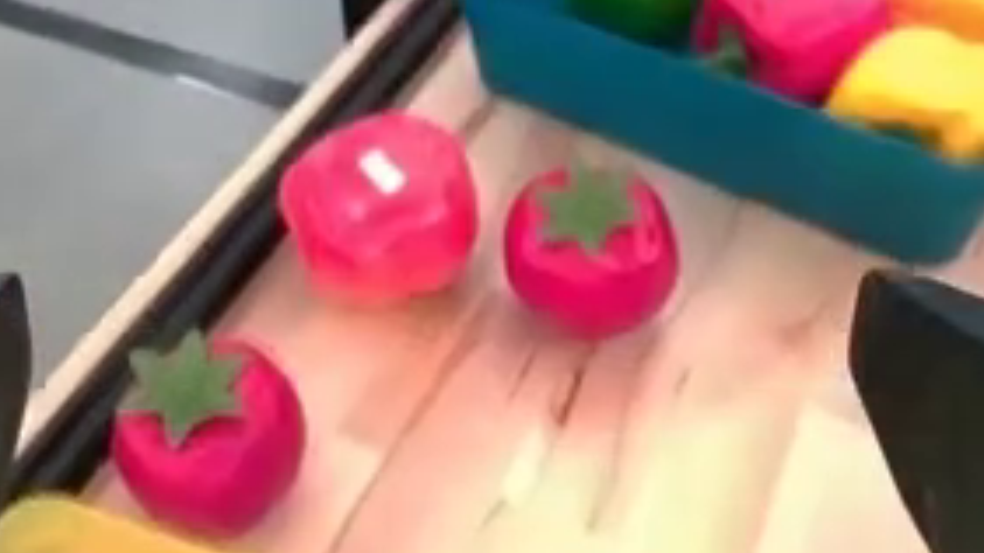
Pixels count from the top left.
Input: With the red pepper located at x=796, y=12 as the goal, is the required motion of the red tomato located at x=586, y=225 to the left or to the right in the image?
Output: Right.
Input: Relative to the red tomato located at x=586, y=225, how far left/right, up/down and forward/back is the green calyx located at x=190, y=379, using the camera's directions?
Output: Left 14.3 cm / down 4.9 cm / back 3.8 cm.
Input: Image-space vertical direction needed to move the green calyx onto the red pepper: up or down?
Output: Up.
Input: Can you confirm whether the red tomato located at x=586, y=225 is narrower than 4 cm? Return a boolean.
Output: False
